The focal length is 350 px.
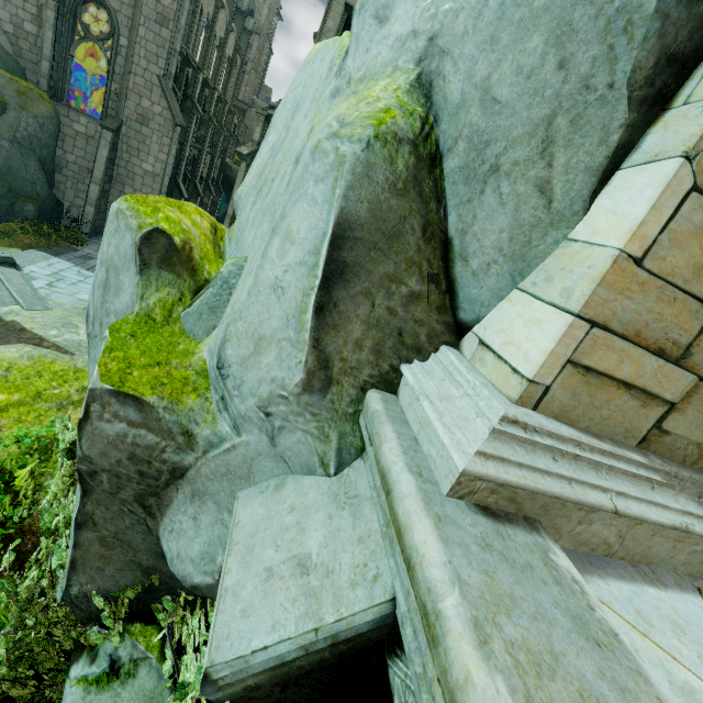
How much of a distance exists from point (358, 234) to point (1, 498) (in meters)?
6.50

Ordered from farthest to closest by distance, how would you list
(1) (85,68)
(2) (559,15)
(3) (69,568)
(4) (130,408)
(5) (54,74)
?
(1) (85,68) → (5) (54,74) → (3) (69,568) → (4) (130,408) → (2) (559,15)

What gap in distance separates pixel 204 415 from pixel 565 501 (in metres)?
2.14

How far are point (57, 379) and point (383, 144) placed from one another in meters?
9.84

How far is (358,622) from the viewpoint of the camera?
50.2 inches

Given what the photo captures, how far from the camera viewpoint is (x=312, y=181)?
2146 mm

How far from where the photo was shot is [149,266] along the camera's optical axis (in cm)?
316

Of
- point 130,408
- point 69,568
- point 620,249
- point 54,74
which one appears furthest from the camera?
point 54,74

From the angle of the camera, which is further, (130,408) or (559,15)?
(130,408)

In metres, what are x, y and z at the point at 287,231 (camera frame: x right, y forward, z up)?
(-0.41, 2.26, 0.77)

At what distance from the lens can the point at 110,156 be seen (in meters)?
19.1

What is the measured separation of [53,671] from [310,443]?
4.81 meters

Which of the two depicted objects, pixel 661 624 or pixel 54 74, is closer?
pixel 661 624

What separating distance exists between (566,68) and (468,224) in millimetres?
793

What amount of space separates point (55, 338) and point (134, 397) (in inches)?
405

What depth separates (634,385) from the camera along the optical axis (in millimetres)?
1776

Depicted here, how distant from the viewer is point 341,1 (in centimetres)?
1458

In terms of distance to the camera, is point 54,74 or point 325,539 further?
point 54,74

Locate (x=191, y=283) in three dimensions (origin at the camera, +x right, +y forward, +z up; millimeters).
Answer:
(-1488, 3271, 629)

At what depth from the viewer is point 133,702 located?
3199mm

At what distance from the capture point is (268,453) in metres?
2.12

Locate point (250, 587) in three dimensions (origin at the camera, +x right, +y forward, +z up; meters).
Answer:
(-0.44, 1.52, -1.02)

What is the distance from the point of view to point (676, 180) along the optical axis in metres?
1.43
